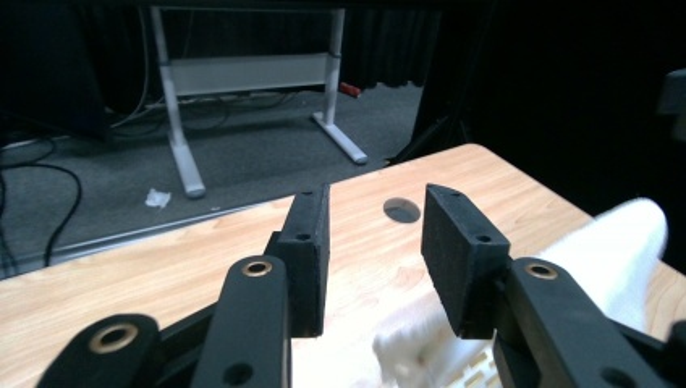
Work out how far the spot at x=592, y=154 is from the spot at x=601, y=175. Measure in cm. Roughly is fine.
7 cm

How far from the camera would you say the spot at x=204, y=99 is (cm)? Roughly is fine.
195 cm

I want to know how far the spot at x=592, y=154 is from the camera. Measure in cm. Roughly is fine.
112 cm

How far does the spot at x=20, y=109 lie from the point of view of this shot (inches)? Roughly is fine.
54 in

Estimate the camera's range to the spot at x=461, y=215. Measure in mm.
85 mm

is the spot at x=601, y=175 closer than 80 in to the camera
yes

